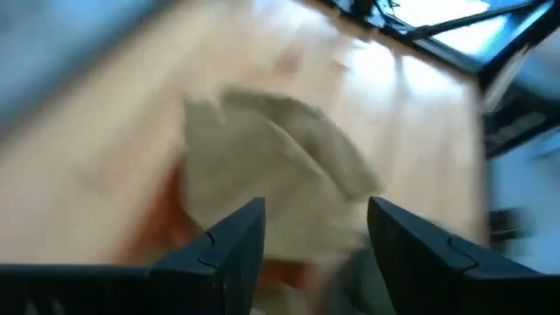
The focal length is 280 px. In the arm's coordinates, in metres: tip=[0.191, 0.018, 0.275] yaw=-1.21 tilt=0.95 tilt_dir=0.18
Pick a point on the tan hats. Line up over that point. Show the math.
Tan hats: pixel (272, 166)
Spot straight below the gripper: (233, 303)
Offset right in the picture ≈ 0.012 m
Offset up in the picture ≈ 0.103 m
Picture right, in the arm's axes = (cos(yaw), sin(yaw)) = (cos(-1.21), sin(-1.21)) = (0.353, -0.936)
Picture up, in the arm's axes = (-sin(yaw), cos(yaw)) = (0.936, 0.353)
Move = offset right × picture right + offset up × picture up = 0.012 × (0.353, -0.936) + 0.103 × (0.936, 0.353) = (0.101, 0.025) m
New position = tip + move = (0.191, 0.018) + (0.101, 0.025) = (0.292, 0.043) m
Distance to move = √(0.101² + 0.025²) = 0.104 m
Lined up before the move (within 0.02 m)? 0.104 ≥ 0.02, so no
